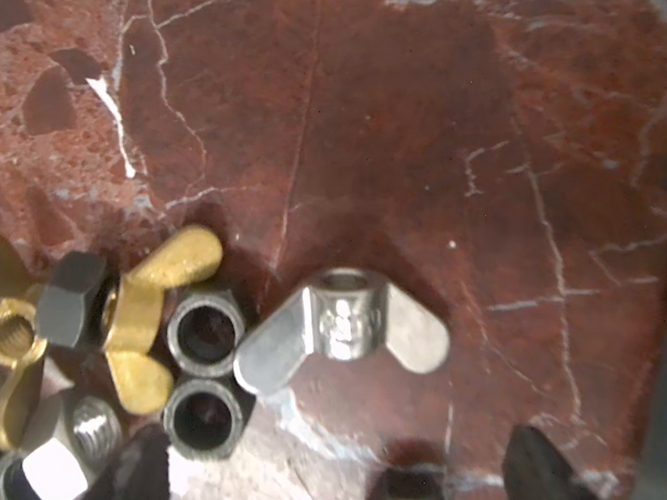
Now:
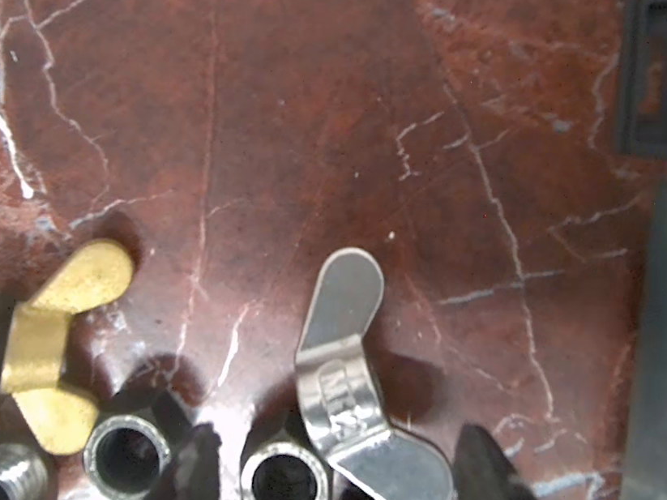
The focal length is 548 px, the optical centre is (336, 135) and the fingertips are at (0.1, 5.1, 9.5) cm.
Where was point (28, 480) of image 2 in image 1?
[103, 433]
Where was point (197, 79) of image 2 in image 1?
[295, 89]
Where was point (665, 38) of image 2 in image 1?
out of view
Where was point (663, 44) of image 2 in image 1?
out of view
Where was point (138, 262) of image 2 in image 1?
[225, 246]
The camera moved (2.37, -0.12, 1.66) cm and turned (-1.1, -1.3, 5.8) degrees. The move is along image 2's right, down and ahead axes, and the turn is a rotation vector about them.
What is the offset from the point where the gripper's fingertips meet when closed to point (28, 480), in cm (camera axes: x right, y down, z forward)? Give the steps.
In image 1: (103, 433)
Lens distortion: small
Without the rotation = (103, 433) rotated by (1.1, 1.3, -5.8) degrees = (150, 438)
Shift in x = 150 − 28 = 122 px
Pixels from centre = 150 − 336 = -186 px
Depth = (focal length × move right − pixels from centre × move ahead) ÷ shift = (548 × 2.37 − (-186) × 1.66) ÷ 122 = (1298.76 − (-308.76)) ÷ 122 = 1607.52 ÷ 122 = 13.2 cm
Right of the camera ≈ -7.4 cm
Down from the camera ≈ 7.8 cm
Offset = (right, down, depth) − fingertips = (-7.4, 7.8, 13.2) − (0.1, 5.1, 9.5) = (-7.5, 2.7, 3.7) cm
Would the fingertips close on that exact spot? no
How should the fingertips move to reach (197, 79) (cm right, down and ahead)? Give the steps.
In image 1: (295, 89)
Lens distortion: small
Without the rotation = (295, 89) rotated by (1.1, 1.3, -5.8) degrees = (302, 82)
Shift in x = 302 − 197 = 105 px
Pixels from centre = 302 − 336 = -34 px
Depth = (focal length × move right − pixels from centre × move ahead) ÷ shift = (548 × 2.37 − (-34) × 1.66) ÷ 105 = (1298.76 − (-56.44)) ÷ 105 = 1355.2 ÷ 105 = 12.9 cm
Right of the camera = (x − centre x) × depth ÷ focal length = (197 − 336) × 12.9 ÷ 548 = -3.3 cm
Down from the camera = (y − centre y) × depth ÷ focal length = (79 − 135) × 12.9 ÷ 548 = -1.3 cm
Offset = (right, down, depth) − fingertips = (-3.3, -1.3, 12.9) − (0.1, 5.1, 9.5) = (-3.4, -6.4, 3.4) cm
Would the fingertips close on that exact spot? no
